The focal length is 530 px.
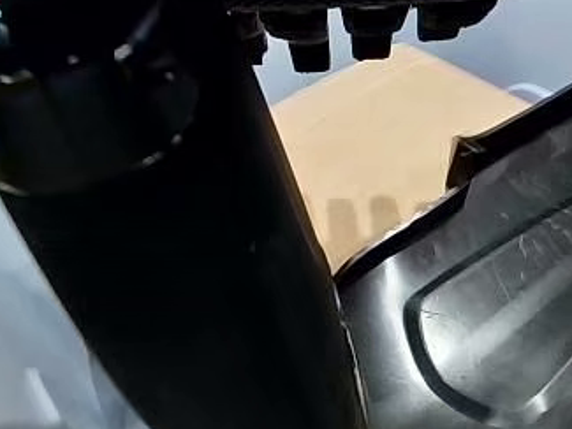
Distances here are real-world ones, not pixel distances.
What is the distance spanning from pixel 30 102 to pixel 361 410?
0.069m

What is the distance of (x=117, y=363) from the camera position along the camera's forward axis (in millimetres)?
69

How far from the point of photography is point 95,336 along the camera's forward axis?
6.6 centimetres

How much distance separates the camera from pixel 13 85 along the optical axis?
52 millimetres

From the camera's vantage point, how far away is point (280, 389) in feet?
0.235

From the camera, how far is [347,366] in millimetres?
80

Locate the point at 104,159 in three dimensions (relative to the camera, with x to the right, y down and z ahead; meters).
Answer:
(-0.018, -0.006, 0.054)

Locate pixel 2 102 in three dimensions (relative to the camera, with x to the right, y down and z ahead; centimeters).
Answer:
(-2.7, -1.1, 5.2)

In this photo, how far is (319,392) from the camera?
0.246ft

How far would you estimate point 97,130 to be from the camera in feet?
0.174

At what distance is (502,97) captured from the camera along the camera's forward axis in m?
0.336

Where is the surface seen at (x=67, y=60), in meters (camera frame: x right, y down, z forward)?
(-0.021, -0.015, 0.052)

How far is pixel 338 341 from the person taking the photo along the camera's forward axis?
0.253 feet
